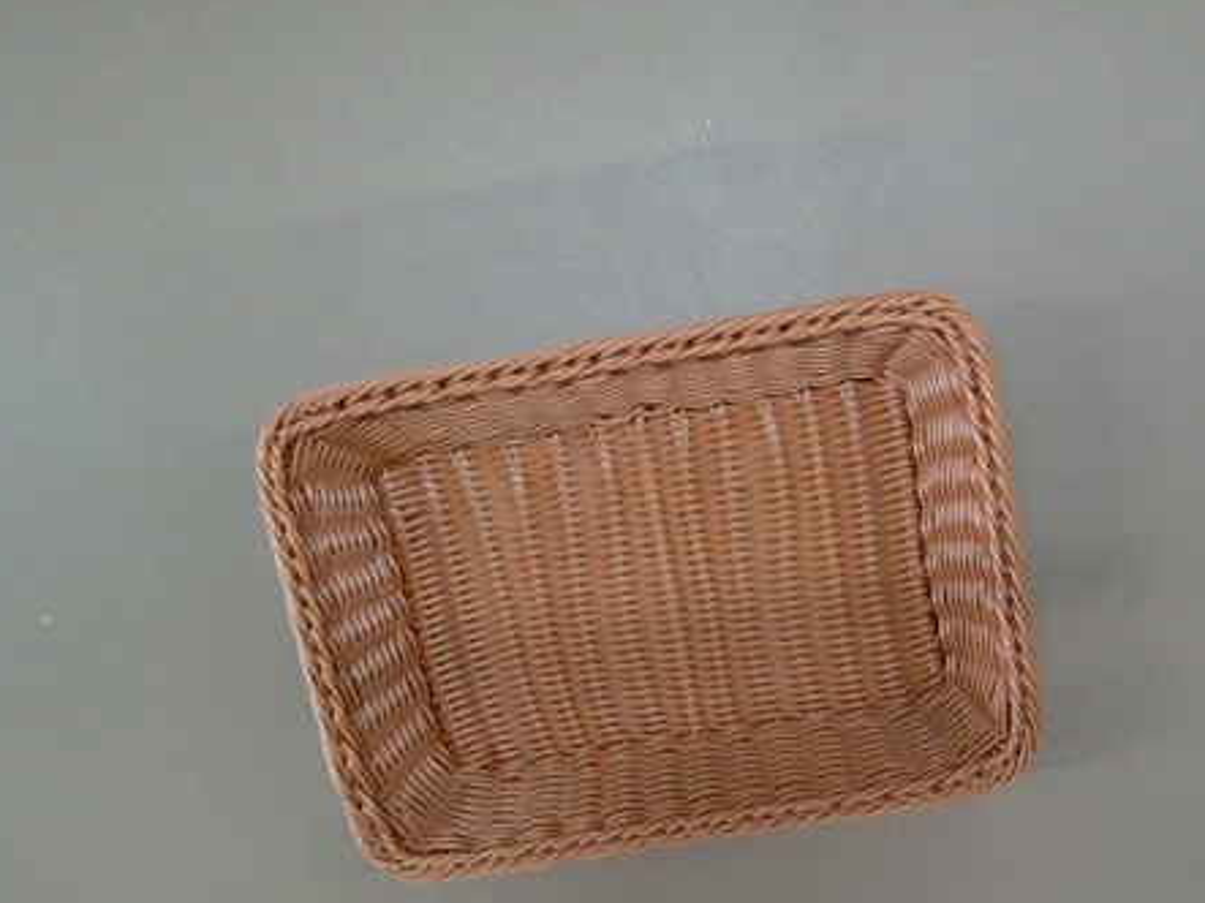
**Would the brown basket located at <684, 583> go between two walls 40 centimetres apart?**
Yes.

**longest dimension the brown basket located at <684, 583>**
33.9 centimetres.

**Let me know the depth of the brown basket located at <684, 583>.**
55.4 centimetres.

